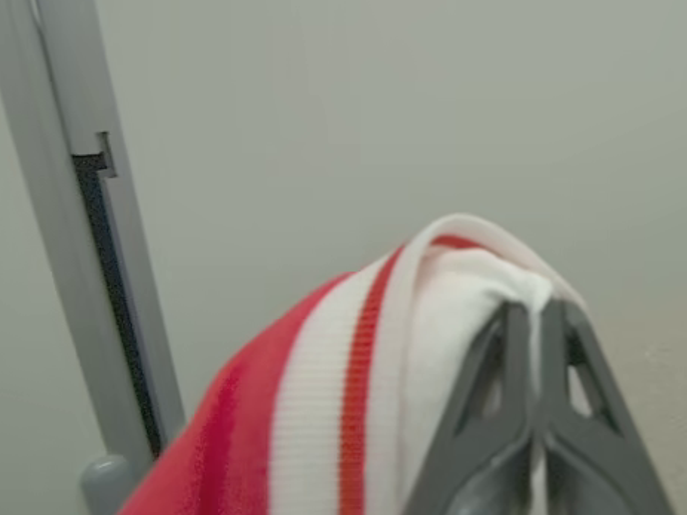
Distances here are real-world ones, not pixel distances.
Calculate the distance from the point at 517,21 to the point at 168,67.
333 mm.
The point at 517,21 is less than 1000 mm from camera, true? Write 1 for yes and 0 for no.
1
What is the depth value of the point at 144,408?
687 mm.
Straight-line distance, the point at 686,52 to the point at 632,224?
227 mm.
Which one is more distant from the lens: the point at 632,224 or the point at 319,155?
The point at 632,224.
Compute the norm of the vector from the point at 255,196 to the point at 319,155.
66 mm.
